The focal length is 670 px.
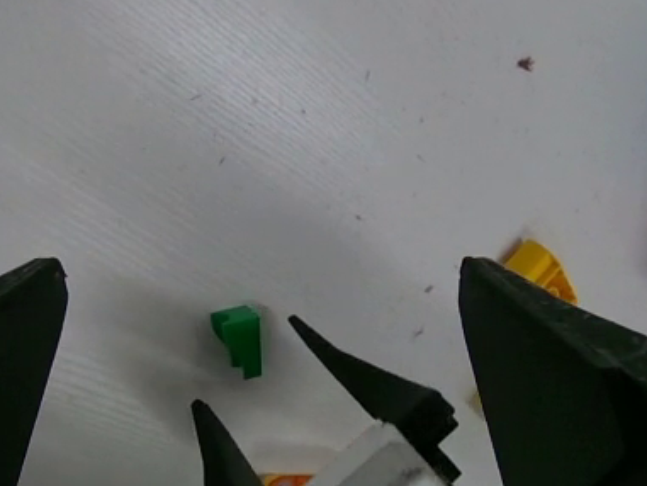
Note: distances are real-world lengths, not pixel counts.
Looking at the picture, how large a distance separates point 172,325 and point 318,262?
8.2 cm

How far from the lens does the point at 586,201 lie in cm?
44.8

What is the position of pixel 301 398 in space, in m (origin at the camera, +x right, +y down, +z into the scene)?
(-0.012, 0.083, 0.364)

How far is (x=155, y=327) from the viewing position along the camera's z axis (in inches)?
12.09

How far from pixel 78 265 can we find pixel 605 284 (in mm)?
364

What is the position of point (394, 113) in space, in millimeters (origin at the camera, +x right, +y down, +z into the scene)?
(37, -68, 347)

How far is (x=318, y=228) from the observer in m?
0.340

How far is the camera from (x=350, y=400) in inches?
15.06

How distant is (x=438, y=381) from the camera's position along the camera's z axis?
0.416 metres

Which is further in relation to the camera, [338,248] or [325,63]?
[338,248]

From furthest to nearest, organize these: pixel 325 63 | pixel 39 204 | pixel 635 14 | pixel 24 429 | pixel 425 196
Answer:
1. pixel 635 14
2. pixel 425 196
3. pixel 325 63
4. pixel 39 204
5. pixel 24 429

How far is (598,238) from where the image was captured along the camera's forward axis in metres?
0.464

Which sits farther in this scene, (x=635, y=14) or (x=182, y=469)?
(x=635, y=14)

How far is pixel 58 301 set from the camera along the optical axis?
149 millimetres

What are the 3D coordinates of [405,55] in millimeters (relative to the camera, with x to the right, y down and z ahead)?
(42, -97, 341)

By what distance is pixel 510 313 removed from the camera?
4.71 inches

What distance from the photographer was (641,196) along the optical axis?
18.84 inches

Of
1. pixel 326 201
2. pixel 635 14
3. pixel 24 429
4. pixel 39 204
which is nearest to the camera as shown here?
pixel 24 429

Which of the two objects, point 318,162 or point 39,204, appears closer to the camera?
point 39,204

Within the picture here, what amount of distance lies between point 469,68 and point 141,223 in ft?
0.651

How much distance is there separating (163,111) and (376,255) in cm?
14.3

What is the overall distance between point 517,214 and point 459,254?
4.9 centimetres

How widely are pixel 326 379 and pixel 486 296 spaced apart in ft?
0.805
